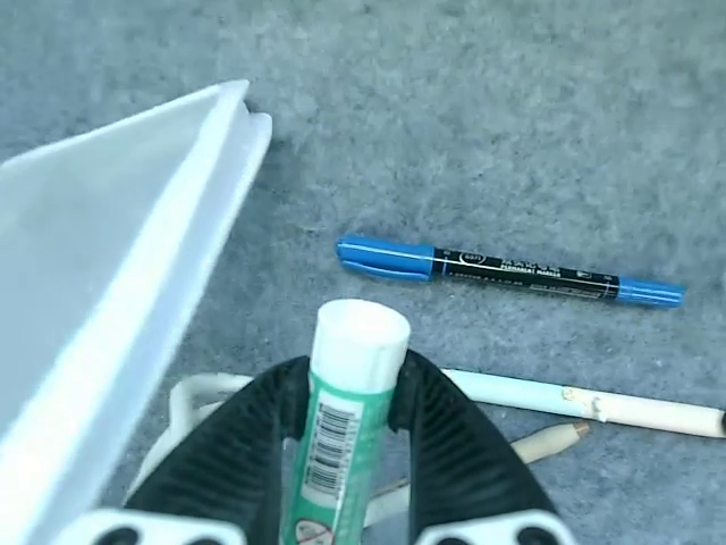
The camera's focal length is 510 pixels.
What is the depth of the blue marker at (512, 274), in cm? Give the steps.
Actual size ≈ 13.7 cm
Edge pixels: (336, 251), (681, 297)
Size in the image = sqrt((681 - 336)^2 + (297 - 251)^2) = 348 px
Distance = focal length * actual size / size in the image = 510 * 13.7 / 348 = 20.1 cm
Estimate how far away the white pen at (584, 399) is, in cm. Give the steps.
Actual size ≈ 1.2 cm
Edge pixels: (581, 418), (586, 389)
Size in the image = sqrt((586 - 581)^2 + (418 - 389)^2) = 29 px
Distance = focal length * actual size / size in the image = 510 * 1.2 / 29 = 21.1 cm
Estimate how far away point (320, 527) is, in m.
0.124
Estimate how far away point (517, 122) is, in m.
0.199
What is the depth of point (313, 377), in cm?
12.1
